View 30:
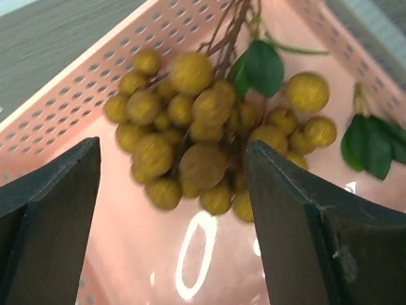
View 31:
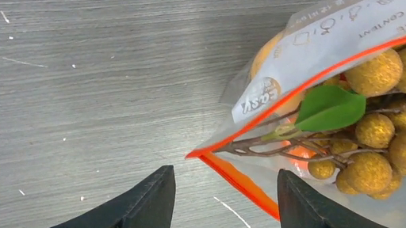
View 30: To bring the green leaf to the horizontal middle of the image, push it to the left.
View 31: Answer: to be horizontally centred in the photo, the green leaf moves left.
